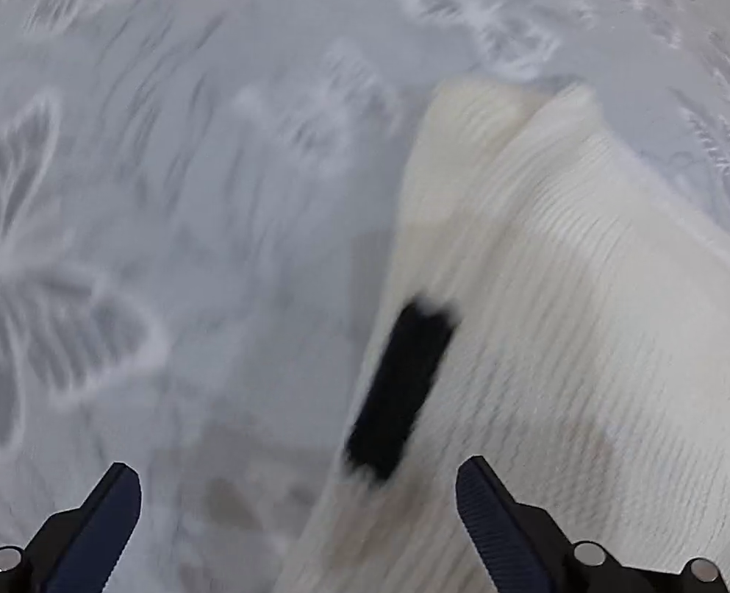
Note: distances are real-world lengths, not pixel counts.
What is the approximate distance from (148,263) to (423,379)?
0.358 feet

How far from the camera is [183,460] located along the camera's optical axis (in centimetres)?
14.0

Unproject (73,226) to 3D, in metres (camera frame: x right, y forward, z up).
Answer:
(-0.114, 0.152, 0.031)

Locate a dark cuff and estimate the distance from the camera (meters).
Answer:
(404, 387), 0.116 meters

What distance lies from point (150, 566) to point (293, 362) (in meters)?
0.093

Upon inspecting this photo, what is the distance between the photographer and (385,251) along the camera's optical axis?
7.12 inches

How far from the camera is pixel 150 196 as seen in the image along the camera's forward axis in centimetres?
16.3

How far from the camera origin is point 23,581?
0.049 metres

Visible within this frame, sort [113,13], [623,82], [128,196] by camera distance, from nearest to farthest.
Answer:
[128,196]
[113,13]
[623,82]

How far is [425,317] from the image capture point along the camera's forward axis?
0.125 meters

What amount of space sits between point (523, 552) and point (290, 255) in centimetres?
13.0

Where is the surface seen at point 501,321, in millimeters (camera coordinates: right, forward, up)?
(42, 133, -7)

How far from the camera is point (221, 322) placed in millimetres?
157

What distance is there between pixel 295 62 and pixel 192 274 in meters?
0.118

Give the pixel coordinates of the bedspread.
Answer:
[76, 154]

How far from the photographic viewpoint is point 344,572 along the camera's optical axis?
0.345ft

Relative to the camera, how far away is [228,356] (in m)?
0.154

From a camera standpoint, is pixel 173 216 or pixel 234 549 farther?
pixel 173 216

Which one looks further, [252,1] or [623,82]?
[623,82]
